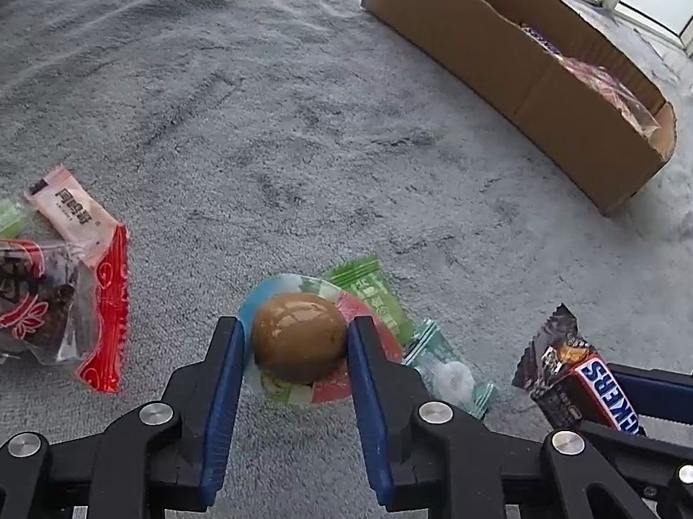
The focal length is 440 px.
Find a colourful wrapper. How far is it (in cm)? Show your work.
Location: (361, 275)
Edges: (346, 262), (408, 318)
Span in pixels = √((408 − 346)² + (318 − 262)²) = 84 px
True span ≈ 3.4 cm
Depth = focal length × true span ÷ span in pixels = 440 × 3.4 ÷ 84 = 17.8 cm
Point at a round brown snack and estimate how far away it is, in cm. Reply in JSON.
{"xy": [297, 330], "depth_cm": 10.4}
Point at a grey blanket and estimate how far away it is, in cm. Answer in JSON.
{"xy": [205, 70], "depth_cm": 22.6}
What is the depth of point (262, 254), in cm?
17.3
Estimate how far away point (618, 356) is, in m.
0.186
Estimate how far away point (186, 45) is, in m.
0.237
